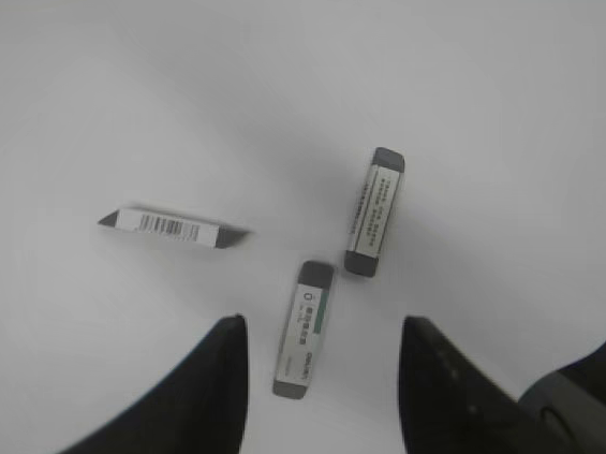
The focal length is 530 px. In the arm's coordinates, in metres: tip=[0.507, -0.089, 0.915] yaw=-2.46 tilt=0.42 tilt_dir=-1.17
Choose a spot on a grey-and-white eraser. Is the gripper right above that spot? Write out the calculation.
Grey-and-white eraser: at (387, 167)
Spot straight below the gripper: (284, 296)
Offset right in the image ~ 0.052 m
Offset up in the image ~ 0.064 m
Image right, in the arm's axes = (cos(yaw), sin(yaw)) = (cos(-2.46), sin(-2.46)) = (-0.777, -0.630)
Image up, in the arm's axes = (-sin(yaw), cos(yaw)) = (0.630, -0.777)
Move = offset right * image right + offset up * image up = 0.052 * (-0.777, -0.630) + 0.064 * (0.630, -0.777) = (0.000, -0.082) m
Goal = tip + move = (0.507, -0.089) + (0.000, -0.082) = (0.507, -0.171) m
Length of the move = sqrt(0.000**2 + (-0.082)**2) = 0.082 m
Lined up (within 0.02 m)? 0.082 >= 0.02, so no
